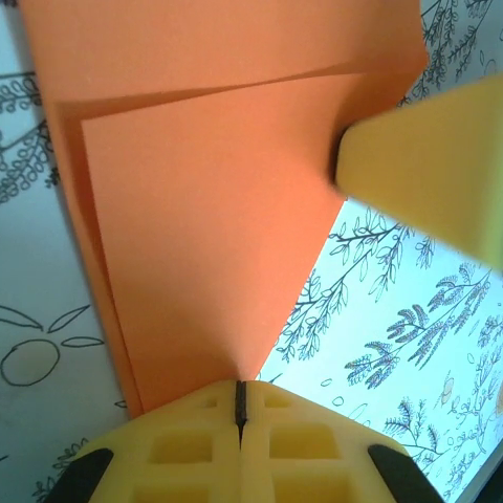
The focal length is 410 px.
<question>Can you tell how far the orange sheet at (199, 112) is from the camera?</question>
<answer>Approximately 6.9cm.</answer>
<question>How do I reposition the tool tip sideways and up or down so it's aimed at the orange sheet?</question>
<answer>0.7cm to the left; 6.3cm up.</answer>
